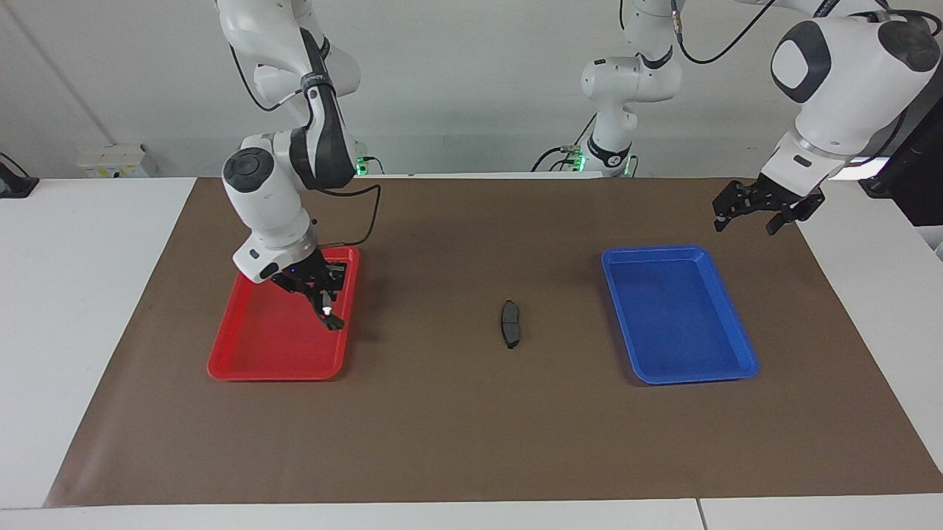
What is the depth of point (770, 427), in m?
0.86
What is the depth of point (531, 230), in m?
1.14
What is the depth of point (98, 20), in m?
1.46
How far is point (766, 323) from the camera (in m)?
1.00
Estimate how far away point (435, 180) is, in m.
1.24
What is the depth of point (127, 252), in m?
1.07
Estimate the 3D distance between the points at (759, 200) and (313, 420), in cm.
86.1
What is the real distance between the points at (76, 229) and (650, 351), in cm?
138.0
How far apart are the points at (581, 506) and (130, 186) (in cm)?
132.7
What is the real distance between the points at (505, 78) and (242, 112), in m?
1.03
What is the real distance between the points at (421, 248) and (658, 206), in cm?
63.2
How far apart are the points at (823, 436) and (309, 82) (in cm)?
111.5
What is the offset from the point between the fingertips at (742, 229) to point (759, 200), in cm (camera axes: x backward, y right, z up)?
7.8, -2.0, 3.8
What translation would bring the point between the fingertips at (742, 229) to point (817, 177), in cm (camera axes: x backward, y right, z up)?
20.1, -2.5, 5.0
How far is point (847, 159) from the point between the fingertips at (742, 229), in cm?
20.9
